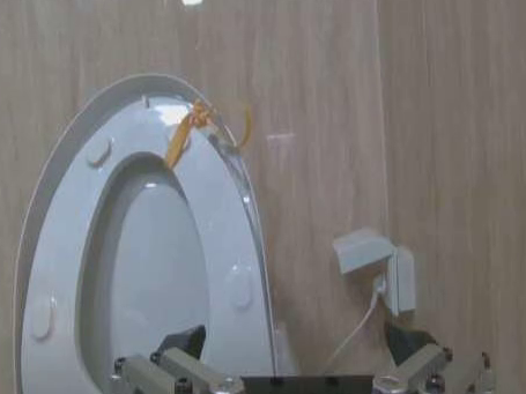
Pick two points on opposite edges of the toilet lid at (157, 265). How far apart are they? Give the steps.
Real span ≈ 38.0 cm
Opposite edges: (16, 282), (263, 253)
Span in pixels = sqrt((263 - 16)^2 + (282 - 253)^2) = 249 px
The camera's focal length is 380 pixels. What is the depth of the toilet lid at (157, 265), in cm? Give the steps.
Depth = focal length * real span / span in pixels = 380 * 38.0 / 249 = 58.0 cm
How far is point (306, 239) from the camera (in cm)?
88.7
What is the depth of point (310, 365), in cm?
88.9
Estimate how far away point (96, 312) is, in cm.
59.1
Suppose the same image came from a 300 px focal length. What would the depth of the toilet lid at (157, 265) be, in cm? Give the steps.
Depth = focal length * real span / span in pixels = 300 * 38.0 / 249 = 45.8 cm
